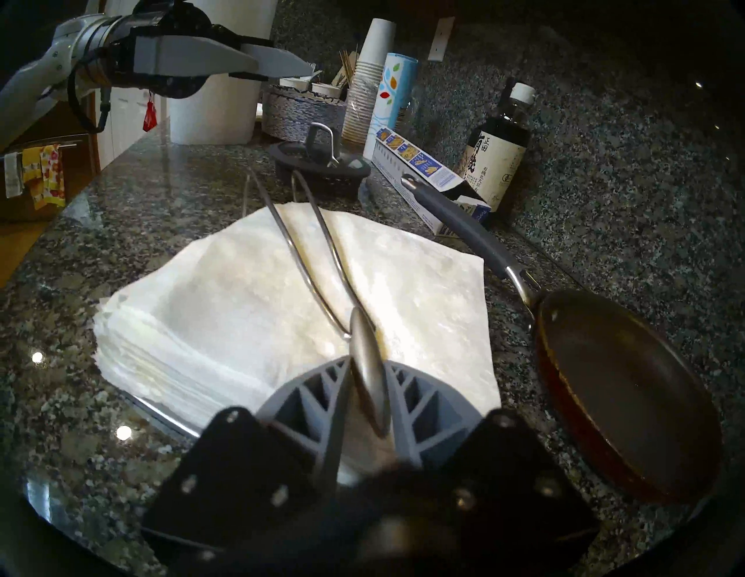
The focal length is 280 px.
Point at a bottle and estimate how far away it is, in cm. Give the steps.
Location: (500, 145)
Edge pixels: (478, 134), (523, 154)
Size in the image = √((523 - 478)² + (154 - 134)²) = 49 px
Actual size ≈ 6.7 cm
Depth = focal length × actual size / size in the image = 280 × 6.7 / 49 = 38.3 cm
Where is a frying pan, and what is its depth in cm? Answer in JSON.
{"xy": [632, 403], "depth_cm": 18.6}
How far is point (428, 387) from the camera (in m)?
0.10
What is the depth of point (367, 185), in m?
0.46
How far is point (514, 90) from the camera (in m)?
0.34
